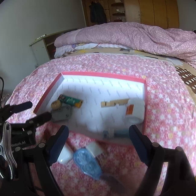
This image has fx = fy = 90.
The direct distance between the point at (38, 52) and the blue tape dispenser seen at (87, 163) works out to 1.67 m.
Seen from the camera, the blue tape dispenser seen at (87, 163) lies at a depth of 0.15 m.
Out of the red-rimmed box seen at (102, 74) and the point at (154, 69), closest to the camera is the red-rimmed box seen at (102, 74).
From the lens, the point at (142, 97) is about 0.22 m away.
